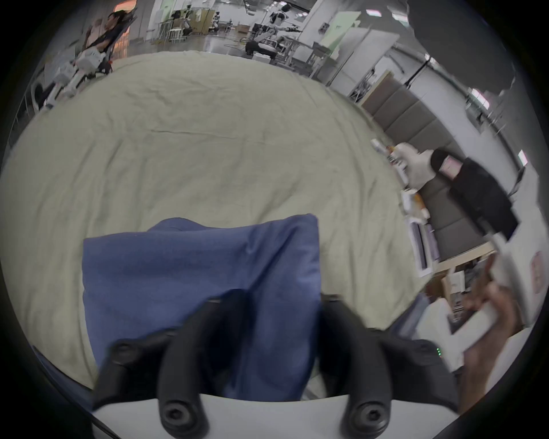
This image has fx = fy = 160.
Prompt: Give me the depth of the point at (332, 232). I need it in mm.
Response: ~242 mm.

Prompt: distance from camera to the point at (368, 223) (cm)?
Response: ~29.7 cm.

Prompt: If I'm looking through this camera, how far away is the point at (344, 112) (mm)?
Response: ~576 mm.

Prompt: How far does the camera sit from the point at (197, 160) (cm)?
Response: ~19.8 cm.

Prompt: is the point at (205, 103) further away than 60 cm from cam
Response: No.

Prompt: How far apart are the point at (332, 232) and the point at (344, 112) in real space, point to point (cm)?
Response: ~64.0 cm.

